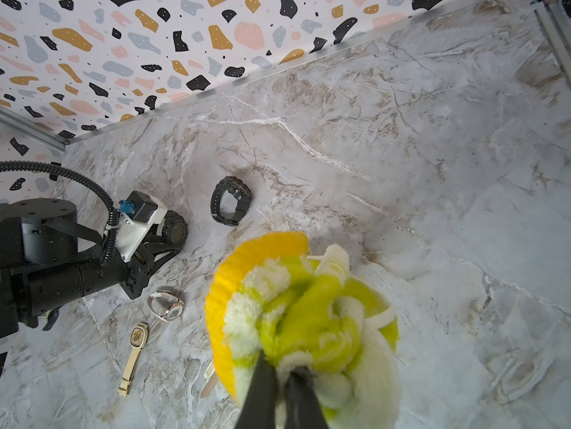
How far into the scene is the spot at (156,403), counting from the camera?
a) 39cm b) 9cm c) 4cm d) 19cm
a

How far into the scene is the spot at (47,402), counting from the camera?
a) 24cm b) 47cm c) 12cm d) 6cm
b

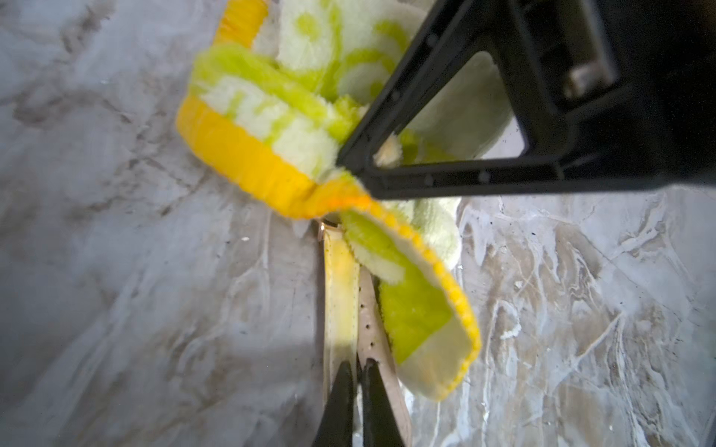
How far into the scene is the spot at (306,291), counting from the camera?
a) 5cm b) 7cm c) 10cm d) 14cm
c

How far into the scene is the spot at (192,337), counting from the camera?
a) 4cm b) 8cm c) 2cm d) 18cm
b

